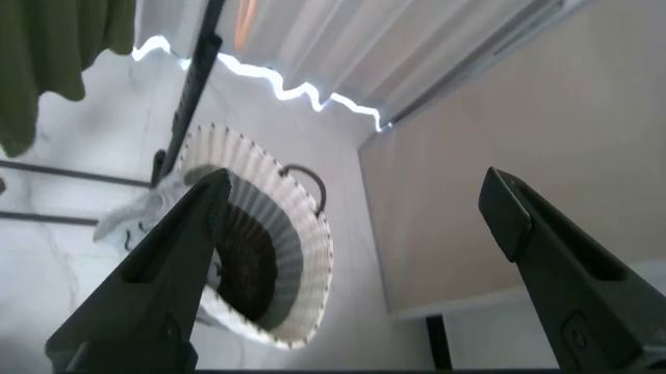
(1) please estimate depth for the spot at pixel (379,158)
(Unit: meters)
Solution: 1.6 meters
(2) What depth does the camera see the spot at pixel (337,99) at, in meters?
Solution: 1.8 meters
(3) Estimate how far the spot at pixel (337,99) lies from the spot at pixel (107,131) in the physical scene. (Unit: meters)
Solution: 1.1 meters
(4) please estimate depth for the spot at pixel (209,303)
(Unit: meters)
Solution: 0.7 meters
